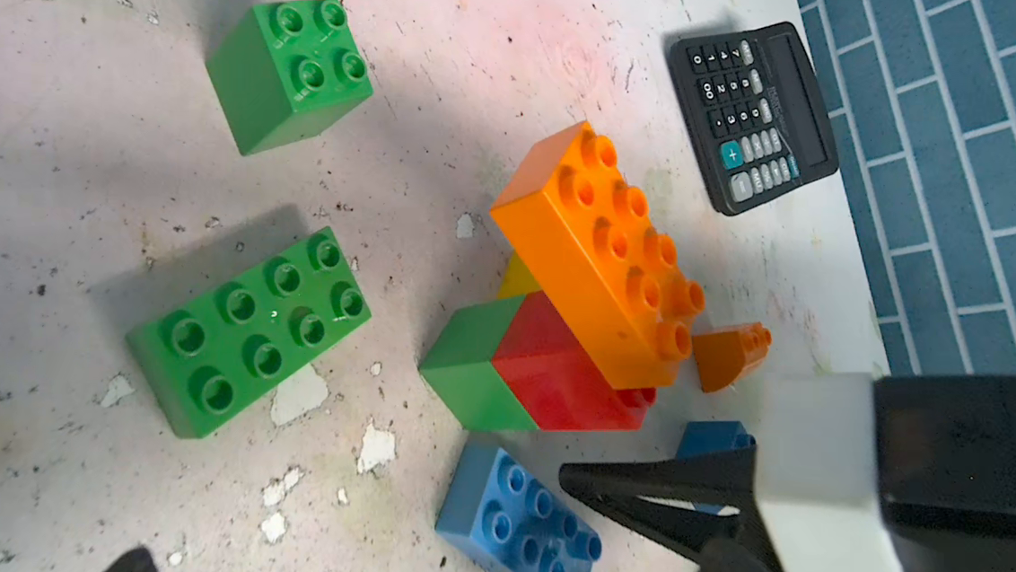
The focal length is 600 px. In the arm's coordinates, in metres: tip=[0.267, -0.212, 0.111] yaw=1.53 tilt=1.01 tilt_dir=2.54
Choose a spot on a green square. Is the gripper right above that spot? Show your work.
Green square: at (290, 70)
Going straight down, the gripper lands at: (194, 502)
Error right in the image ~ -0.001 m
Error up in the image ~ 0.109 m
Image right, in the arm's axes = (cos(yaw), sin(yaw)) = (cos(1.53), sin(1.53)) = (0.041, 0.999)
Image up, in the arm's axes = (-sin(yaw), cos(yaw)) = (-0.999, 0.041)
Move = error right * image right + error up * image up = -0.001 * (0.041, 0.999) + 0.109 * (-0.999, 0.041) = (-0.109, 0.003) m
Goal = tip + move = (0.267, -0.212) + (-0.109, 0.003) = (0.158, -0.209) m
Length of the move = sqrt((-0.109)**2 + 0.003**2) = 0.109 m
Lined up (within 0.02 m)? 0.109 >= 0.02, so no
